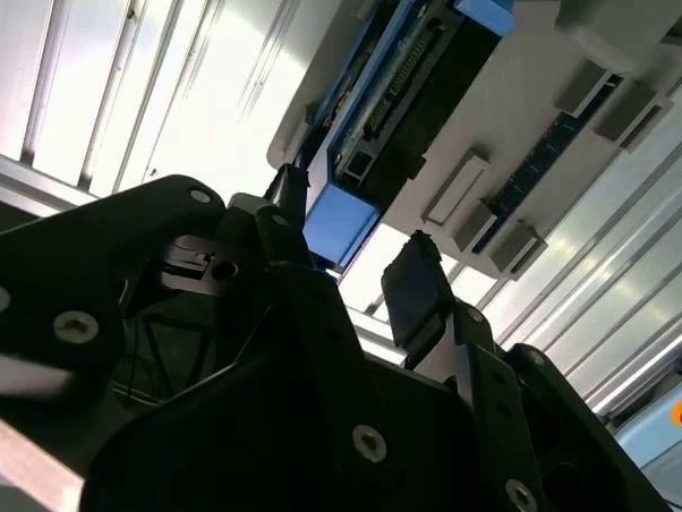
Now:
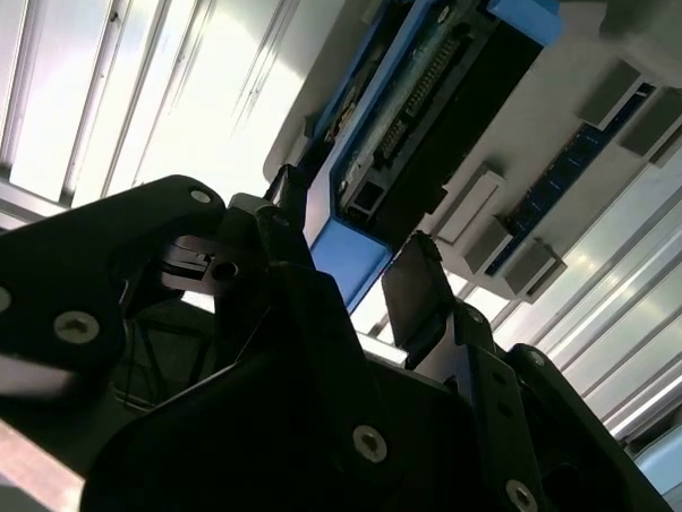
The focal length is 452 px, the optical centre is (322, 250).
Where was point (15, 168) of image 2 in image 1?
[37, 154]
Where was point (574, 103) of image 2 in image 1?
[552, 94]
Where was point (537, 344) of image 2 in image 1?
[524, 325]
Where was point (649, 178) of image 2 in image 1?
[624, 163]
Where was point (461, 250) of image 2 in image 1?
[450, 231]
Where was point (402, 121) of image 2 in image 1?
[387, 99]
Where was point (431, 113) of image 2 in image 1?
[410, 92]
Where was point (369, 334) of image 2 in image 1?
[365, 312]
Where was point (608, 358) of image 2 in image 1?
[591, 336]
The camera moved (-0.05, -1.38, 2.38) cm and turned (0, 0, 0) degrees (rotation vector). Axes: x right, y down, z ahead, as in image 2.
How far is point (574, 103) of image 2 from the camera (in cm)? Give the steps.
Same point in image 1: (552, 94)
Lens distortion: small
With the camera's turn undone = (552, 94) rotated by (0, 0, 0) degrees = (552, 94)
Shift in x = 552 - 574 = -22 px
Pixels from centre = 552 - 322 = 230 px
Depth = (focal length · move right - pixels from centre · move ahead) / shift = (452 · (-0.05) - 230 · 2.38) / (-22) = (-22.6 - 547.4) / (-22) = -570 / (-22) = 25.9 cm
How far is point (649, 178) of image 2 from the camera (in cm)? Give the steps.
Same point in image 1: (624, 163)
Lens distortion: small
With the camera's turn undone = (624, 163) rotated by (0, 0, 0) degrees = (624, 163)
Shift in x = 624 - 649 = -25 px
Pixels from centre = 624 - 322 = 302 px
Depth = (focal length · move right - pixels from centre · move ahead) / shift = (452 · (-0.05) - 302 · 2.38) / (-25) = (-22.6 - 718.76) / (-25) = -741.36 / (-25) = 29.7 cm
